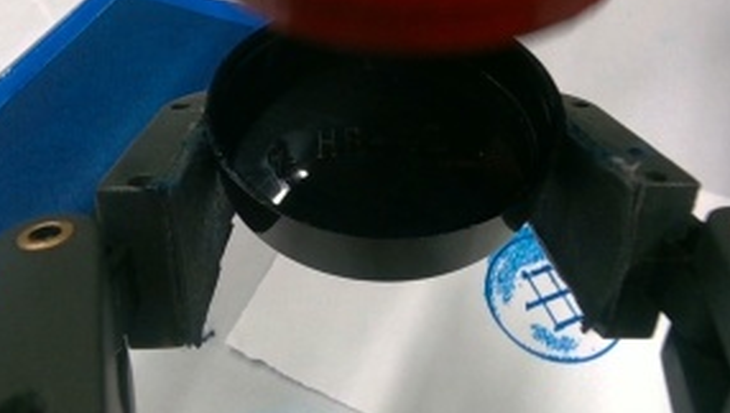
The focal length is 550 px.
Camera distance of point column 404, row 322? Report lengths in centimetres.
From the lens, point column 404, row 322 is about 16.0 cm away.

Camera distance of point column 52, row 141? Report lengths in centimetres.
From the lens, point column 52, row 141 is about 18.3 cm away.

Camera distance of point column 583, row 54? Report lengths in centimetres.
From the lens, point column 583, row 54 is about 21.4 cm away.

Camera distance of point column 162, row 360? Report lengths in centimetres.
From the lens, point column 162, row 360 is about 15.6 cm away.

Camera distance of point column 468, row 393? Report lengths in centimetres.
From the lens, point column 468, row 393 is about 14.9 cm away.

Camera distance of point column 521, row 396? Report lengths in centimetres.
From the lens, point column 521, row 396 is about 14.8 cm away.

